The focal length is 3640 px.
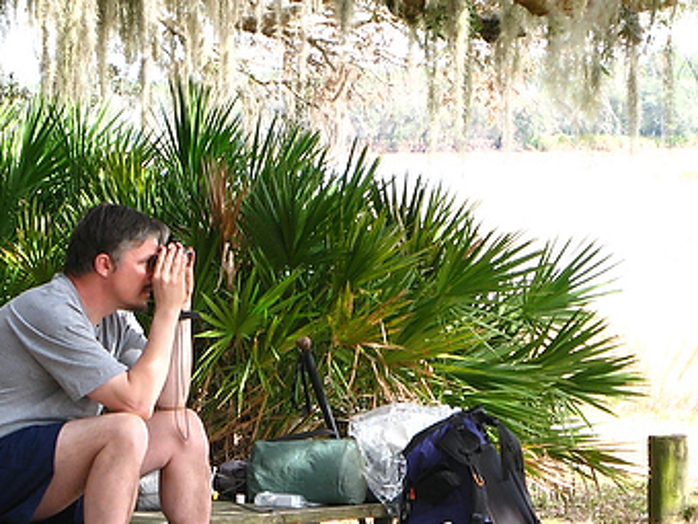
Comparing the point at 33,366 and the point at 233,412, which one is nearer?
the point at 33,366

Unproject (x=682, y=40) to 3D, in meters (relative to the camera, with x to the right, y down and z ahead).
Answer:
(2.13, -1.42, 23.36)

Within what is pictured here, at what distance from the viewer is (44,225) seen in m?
22.2

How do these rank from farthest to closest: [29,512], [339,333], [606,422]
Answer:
[606,422] > [339,333] > [29,512]

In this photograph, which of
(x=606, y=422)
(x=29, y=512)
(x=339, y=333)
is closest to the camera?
(x=29, y=512)

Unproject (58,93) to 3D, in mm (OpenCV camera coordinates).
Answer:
(-2138, -1240, 26758)

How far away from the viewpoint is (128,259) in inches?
375

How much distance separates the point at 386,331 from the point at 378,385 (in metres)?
0.35

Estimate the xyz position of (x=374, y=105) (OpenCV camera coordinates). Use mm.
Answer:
(335, -2038, 47597)

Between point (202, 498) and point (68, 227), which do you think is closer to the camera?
point (202, 498)

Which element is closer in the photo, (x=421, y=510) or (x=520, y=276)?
(x=421, y=510)

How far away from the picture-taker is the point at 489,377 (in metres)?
20.1

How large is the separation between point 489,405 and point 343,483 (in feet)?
31.3

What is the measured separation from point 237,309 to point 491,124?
25627 mm

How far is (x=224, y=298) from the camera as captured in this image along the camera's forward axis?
19551mm

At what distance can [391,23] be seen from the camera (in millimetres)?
40201

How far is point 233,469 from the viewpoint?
10.8m

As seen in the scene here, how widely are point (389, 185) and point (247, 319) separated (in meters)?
2.84

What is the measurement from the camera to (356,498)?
10.5 meters

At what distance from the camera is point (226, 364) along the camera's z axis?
19.9m

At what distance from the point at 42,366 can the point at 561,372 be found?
1159cm

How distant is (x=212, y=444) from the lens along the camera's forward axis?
20.0 metres

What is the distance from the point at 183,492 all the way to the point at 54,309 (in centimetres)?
57
